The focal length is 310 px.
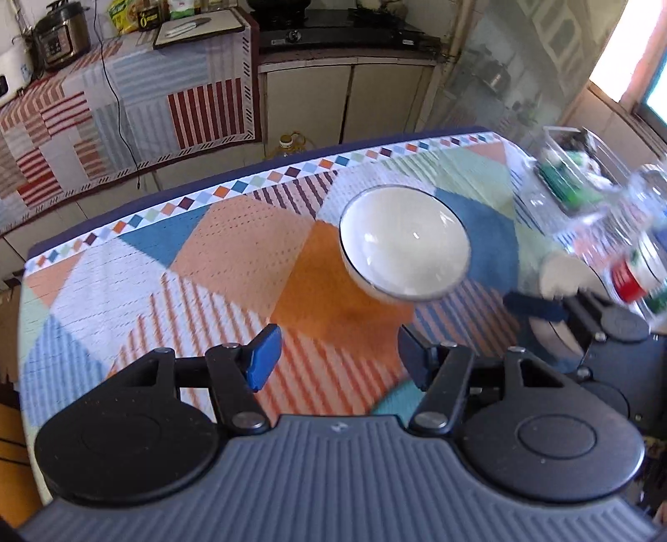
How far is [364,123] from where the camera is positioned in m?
1.268

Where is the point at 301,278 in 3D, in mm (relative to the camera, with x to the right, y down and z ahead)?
(-34, 21, 300)

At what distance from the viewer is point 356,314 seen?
0.285 meters

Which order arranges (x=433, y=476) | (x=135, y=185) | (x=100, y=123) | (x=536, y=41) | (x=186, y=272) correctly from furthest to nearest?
(x=135, y=185) > (x=100, y=123) > (x=536, y=41) > (x=186, y=272) > (x=433, y=476)

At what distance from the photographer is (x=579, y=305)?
185mm

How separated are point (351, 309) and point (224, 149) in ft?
3.284

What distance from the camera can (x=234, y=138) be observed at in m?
1.056

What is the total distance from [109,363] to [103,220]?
188 millimetres

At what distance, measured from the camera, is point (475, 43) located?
0.751m

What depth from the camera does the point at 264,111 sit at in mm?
1028

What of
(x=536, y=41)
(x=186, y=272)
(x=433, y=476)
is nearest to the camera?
(x=433, y=476)

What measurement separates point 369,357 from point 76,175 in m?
1.178

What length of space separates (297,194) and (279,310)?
0.478 ft

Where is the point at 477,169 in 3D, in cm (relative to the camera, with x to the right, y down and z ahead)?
(21.3, -13.2, 42.4)

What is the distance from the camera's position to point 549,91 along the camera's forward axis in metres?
0.607

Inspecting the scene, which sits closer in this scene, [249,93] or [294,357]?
[294,357]

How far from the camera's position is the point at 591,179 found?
27.2 cm

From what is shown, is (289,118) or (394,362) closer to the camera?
(394,362)

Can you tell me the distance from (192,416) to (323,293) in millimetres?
238

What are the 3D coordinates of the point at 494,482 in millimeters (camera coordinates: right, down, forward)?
(28, 40, 39)

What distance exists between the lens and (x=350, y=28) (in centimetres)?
91.9

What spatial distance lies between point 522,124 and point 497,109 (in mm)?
107

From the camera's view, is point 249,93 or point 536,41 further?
point 249,93
